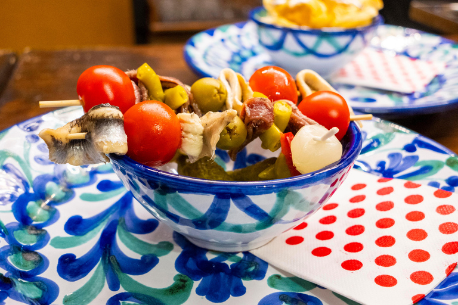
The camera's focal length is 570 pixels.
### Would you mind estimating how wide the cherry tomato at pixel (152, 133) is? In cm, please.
Approximately 2.4 centimetres

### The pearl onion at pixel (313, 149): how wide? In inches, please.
Approximately 0.9 inches

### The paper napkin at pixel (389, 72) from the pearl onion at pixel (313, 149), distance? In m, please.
Approximately 0.295 metres

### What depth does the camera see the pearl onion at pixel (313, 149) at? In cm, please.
Approximately 24.4 centimetres

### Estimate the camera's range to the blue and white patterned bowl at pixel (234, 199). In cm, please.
Approximately 23.4 centimetres

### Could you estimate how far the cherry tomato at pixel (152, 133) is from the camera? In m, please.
Approximately 0.246 metres

